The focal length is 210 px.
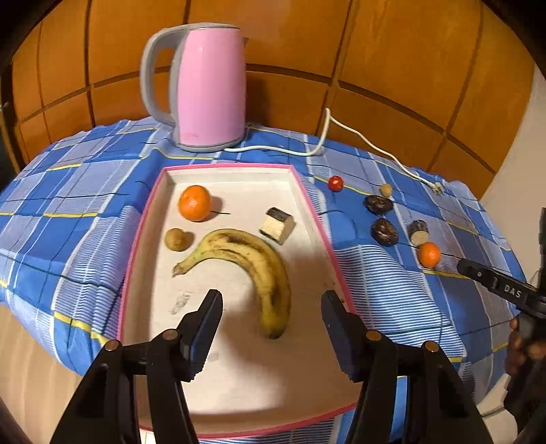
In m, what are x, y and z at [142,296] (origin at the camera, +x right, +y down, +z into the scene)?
(-0.118, 0.053, 0.160)

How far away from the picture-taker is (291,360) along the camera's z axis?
0.497 ft

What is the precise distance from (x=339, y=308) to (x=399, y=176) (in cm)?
48.2

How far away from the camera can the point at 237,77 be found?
27.4cm

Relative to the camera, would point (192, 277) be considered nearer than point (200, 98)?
Yes

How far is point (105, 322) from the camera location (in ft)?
0.40

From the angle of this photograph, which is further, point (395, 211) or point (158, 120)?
point (395, 211)

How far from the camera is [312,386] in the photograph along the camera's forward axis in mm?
138

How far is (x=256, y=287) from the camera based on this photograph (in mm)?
176

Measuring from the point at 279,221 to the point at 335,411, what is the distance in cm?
18.0

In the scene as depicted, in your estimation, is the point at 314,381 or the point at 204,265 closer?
the point at 314,381

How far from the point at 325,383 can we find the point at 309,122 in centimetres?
53.8

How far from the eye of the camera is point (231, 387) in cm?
13.0

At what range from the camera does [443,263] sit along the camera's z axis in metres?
0.27

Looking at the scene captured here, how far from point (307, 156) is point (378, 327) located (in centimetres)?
33.0

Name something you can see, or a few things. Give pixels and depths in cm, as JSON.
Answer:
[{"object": "pink-rimmed white tray", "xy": [309, 212], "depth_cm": 24.2}, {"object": "pink kettle", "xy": [208, 89], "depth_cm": 26.3}, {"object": "small brown fruit", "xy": [176, 239], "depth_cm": 19.1}, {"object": "banana", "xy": [253, 263], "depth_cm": 18.2}]

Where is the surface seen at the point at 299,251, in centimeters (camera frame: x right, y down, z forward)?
(3.0, 1.4, 22.8)

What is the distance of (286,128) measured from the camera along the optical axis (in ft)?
1.62
